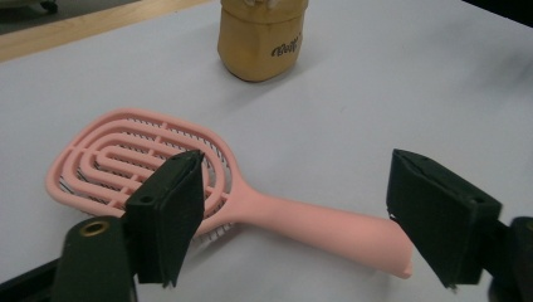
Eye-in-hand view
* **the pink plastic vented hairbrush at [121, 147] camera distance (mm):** 170
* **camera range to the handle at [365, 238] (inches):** 5.9
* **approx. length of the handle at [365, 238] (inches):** 3.9
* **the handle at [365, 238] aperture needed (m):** 0.024
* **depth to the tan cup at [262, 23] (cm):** 22.4
